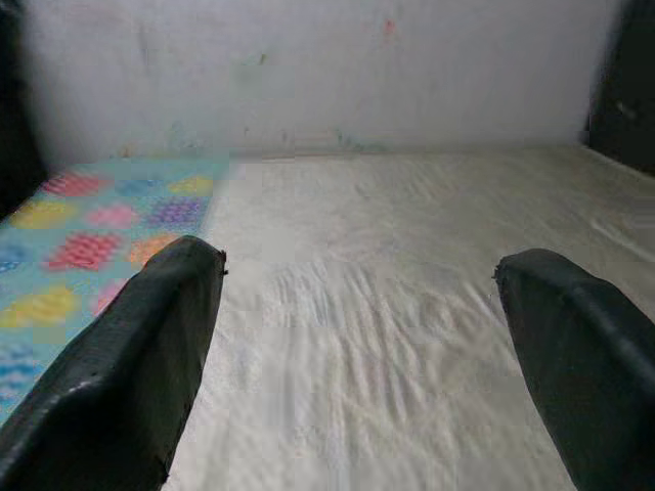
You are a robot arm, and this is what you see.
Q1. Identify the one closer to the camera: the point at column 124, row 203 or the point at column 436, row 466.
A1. the point at column 436, row 466

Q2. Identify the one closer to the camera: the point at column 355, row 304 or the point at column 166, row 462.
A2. the point at column 166, row 462

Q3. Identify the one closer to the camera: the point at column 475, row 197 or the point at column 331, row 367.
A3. the point at column 331, row 367

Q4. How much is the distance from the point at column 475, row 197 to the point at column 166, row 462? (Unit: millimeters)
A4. about 1110 millimetres

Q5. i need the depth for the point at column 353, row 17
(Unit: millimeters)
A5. about 1227 millimetres

